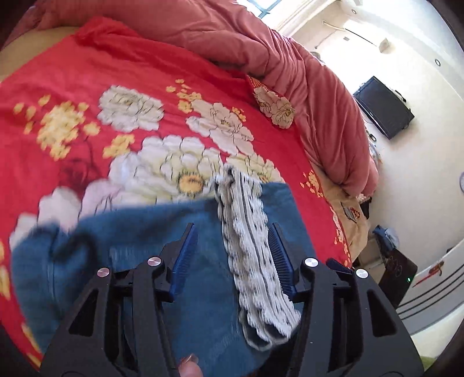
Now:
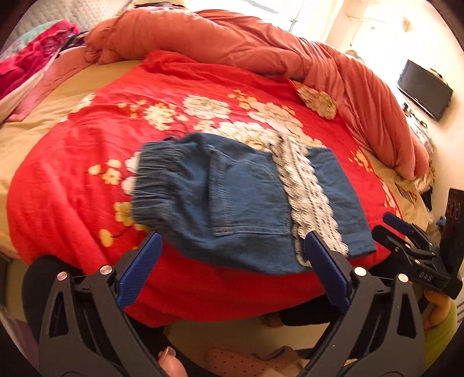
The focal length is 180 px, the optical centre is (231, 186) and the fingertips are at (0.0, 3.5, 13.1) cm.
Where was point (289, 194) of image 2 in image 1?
[236, 272]
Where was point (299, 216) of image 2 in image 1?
[249, 299]
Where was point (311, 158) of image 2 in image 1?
[264, 198]
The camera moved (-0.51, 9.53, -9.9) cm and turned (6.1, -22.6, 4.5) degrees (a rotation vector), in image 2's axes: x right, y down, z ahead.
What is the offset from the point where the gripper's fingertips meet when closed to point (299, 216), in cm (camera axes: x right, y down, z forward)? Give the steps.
Same point in image 1: (249, 299)
Lens distortion: too large to triangulate
Depth by eye: about 20.3 cm
Right of the camera: about 8.2 cm
Down from the camera: about 3.6 cm
From the fingertips = (right, down, depth) - fingertips = (8.2, 3.6, 20.3) - (0.0, 3.5, 13.1) = (8.2, 0.1, 7.2) cm
Between the fingers? no
